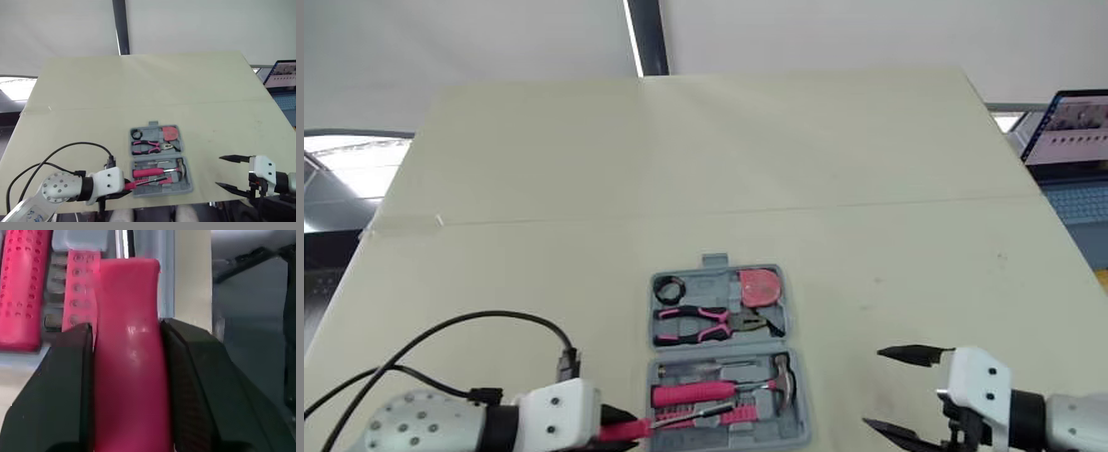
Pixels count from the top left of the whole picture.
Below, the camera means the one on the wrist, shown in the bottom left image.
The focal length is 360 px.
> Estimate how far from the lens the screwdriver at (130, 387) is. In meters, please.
Its depth is about 0.084 m.
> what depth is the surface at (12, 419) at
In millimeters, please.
Close to 63 mm.
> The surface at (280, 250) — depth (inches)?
13.2 in from the camera.
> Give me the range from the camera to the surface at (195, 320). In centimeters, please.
19.1 cm.
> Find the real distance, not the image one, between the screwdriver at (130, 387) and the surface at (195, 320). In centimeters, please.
11.2 cm or so.
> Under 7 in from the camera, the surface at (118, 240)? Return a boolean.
True
